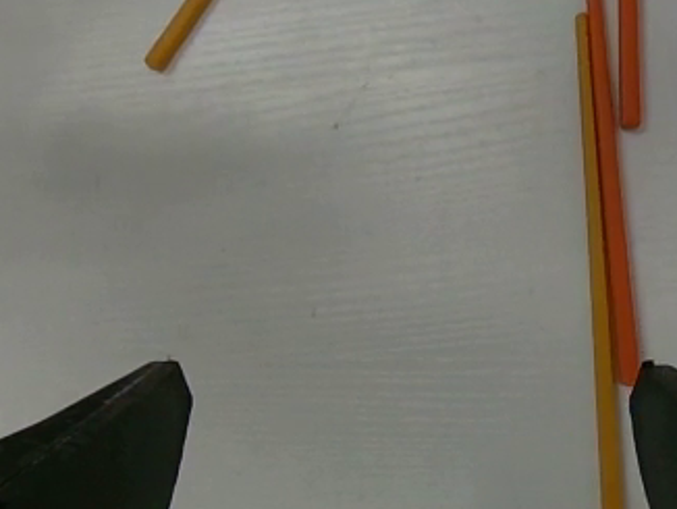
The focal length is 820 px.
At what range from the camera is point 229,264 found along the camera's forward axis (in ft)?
1.02

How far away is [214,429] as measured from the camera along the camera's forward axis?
311mm

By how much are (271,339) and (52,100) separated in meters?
0.14

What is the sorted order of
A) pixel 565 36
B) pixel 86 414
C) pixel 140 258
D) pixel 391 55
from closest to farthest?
1. pixel 86 414
2. pixel 565 36
3. pixel 391 55
4. pixel 140 258

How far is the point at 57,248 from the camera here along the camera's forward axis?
338mm

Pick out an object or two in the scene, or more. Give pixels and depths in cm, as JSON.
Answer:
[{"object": "lowest chopstick", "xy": [611, 478], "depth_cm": 26.1}, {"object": "orange chopsticks", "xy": [599, 291], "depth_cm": 26.3}]

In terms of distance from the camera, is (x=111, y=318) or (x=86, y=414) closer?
(x=86, y=414)

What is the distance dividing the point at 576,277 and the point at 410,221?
0.199 ft

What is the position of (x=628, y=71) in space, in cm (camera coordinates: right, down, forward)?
(9.5, -6.0, 26.2)

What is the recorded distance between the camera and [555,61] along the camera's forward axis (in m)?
0.27

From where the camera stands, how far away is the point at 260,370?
1.001ft

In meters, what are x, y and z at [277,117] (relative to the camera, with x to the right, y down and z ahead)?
(-0.022, -0.051, 0.307)

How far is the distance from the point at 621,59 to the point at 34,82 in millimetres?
232

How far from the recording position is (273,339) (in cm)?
30.4

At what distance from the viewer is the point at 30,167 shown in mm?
344

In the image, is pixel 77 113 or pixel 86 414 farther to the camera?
pixel 77 113

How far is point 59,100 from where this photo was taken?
1.116 ft

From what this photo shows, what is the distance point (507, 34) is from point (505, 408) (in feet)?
0.42
